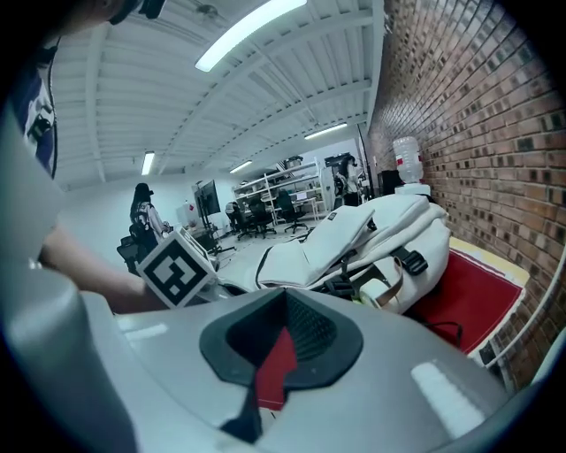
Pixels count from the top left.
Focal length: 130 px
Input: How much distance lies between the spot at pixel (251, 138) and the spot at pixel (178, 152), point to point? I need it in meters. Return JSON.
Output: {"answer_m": 2.00}
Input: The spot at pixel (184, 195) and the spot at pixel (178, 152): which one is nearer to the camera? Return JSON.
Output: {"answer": "spot at pixel (178, 152)"}
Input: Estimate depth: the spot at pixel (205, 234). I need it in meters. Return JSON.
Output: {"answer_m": 2.81}
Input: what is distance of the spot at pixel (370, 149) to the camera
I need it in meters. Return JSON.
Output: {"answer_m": 3.30}
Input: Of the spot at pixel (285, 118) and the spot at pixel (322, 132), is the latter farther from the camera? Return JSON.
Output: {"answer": true}
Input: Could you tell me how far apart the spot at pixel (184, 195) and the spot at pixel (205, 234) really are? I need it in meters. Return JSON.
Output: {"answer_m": 1.86}
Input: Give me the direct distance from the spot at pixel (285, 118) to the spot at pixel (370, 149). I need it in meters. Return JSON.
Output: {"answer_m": 2.65}
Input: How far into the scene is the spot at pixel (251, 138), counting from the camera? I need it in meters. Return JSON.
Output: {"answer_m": 3.25}
